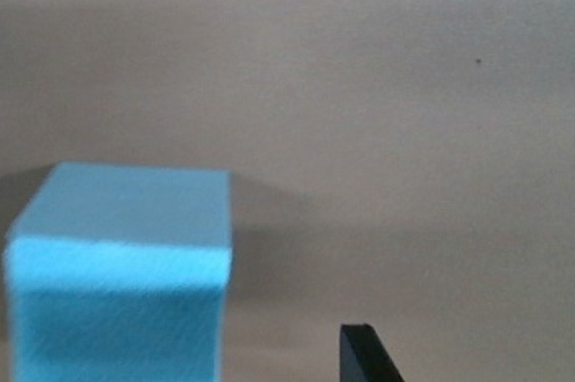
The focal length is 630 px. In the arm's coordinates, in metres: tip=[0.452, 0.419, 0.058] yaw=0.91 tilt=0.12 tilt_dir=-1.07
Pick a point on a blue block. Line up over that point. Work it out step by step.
Blue block: at (120, 307)
Spot straight below the gripper: (155, 340)
Gap right in the image: about -0.007 m
Gap up in the image: about 0.014 m
Image right, in the arm's axes = (cos(yaw), sin(yaw)) = (cos(0.91), sin(0.91)) = (0.614, 0.790)
Image up, in the arm's axes = (-sin(yaw), cos(yaw)) = (-0.790, 0.614)
Move = gap right * image right + gap up * image up = -0.007 * (0.614, 0.790) + 0.014 * (-0.790, 0.614) = (-0.015, 0.003) m
New position = tip + move = (0.452, 0.419) + (-0.015, 0.003) = (0.437, 0.422) m
Length of the move = sqrt((-0.015)^2 + 0.003^2) = 0.015 m
Lined up already (within 0.02 m)? 0.015 < 0.02, so yes
